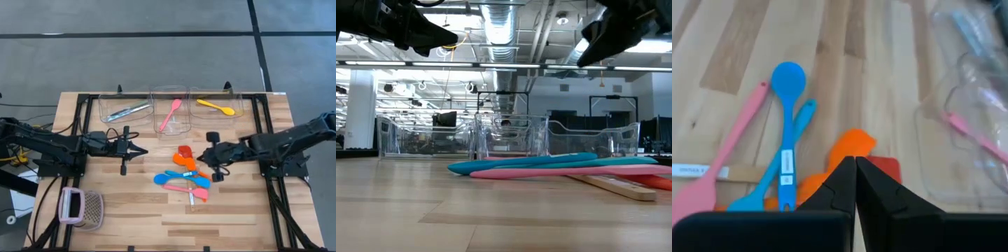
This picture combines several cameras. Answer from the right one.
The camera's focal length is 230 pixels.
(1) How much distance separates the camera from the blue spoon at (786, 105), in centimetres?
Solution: 27.7 centimetres
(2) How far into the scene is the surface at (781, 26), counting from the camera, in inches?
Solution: 13.9 inches
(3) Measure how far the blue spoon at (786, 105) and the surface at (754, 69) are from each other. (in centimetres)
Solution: 7.7 centimetres
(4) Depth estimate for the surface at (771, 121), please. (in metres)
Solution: 0.281 metres
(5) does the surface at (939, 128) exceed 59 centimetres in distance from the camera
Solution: no
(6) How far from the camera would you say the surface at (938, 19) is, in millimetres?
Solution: 480 millimetres
